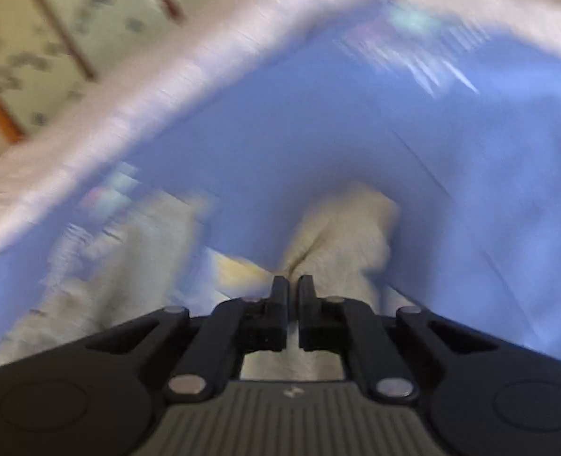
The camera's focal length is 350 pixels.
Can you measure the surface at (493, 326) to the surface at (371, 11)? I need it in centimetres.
54.1cm
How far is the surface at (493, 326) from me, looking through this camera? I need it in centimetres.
12.7cm
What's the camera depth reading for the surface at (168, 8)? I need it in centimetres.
158.5cm
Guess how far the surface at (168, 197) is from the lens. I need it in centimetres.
36.8cm
